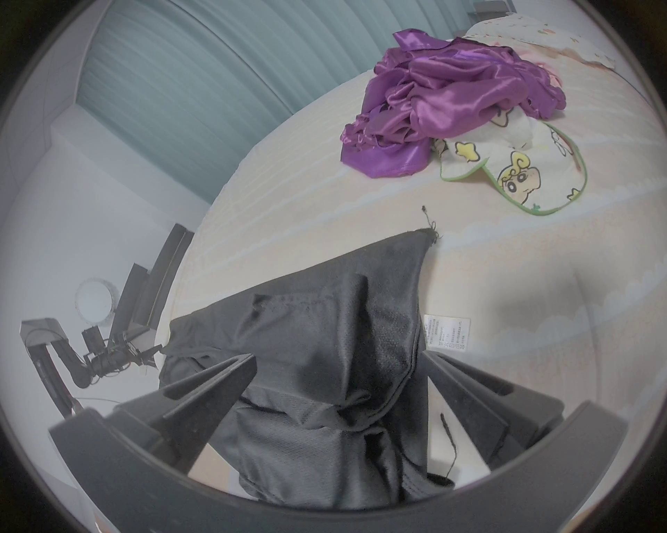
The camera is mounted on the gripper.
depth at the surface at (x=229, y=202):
577 millimeters.
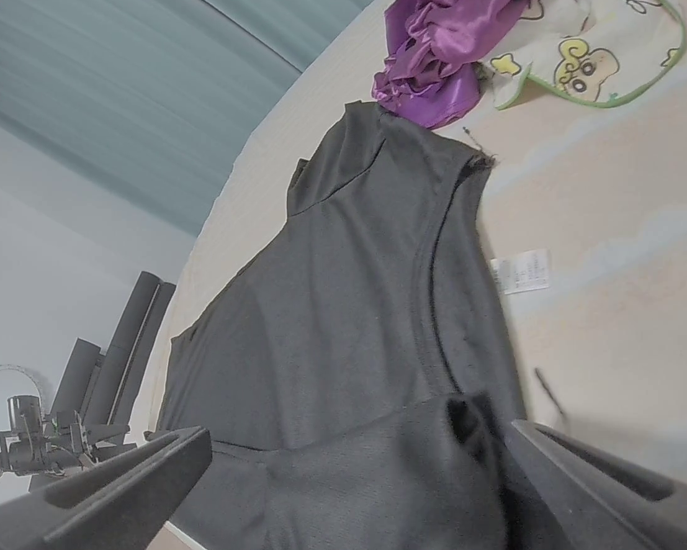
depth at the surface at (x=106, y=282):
1975 millimeters.
